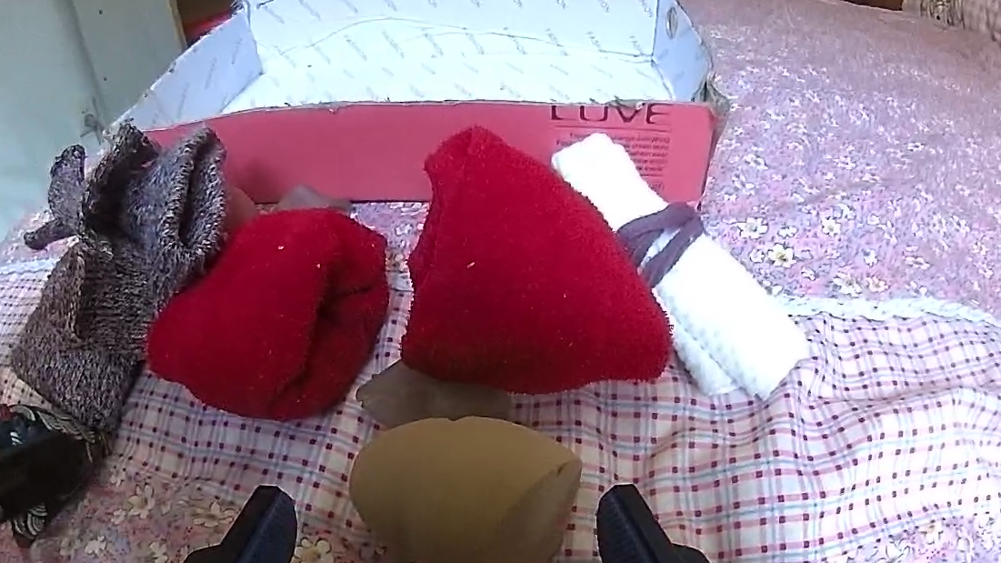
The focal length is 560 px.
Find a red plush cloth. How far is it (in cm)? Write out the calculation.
Pixel: (531, 298)
Endpoints: (524, 392), (560, 179)
Size in pixels = sqrt((560 - 524)**2 + (392 - 179)**2) = 216 px
Actual size ~ 6.2 cm
Depth = focal length * actual size / size in pixels = 560 * 6.2 / 216 = 16.1 cm
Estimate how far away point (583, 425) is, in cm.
15.9
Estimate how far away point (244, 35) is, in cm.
31.3
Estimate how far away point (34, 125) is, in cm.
104.9
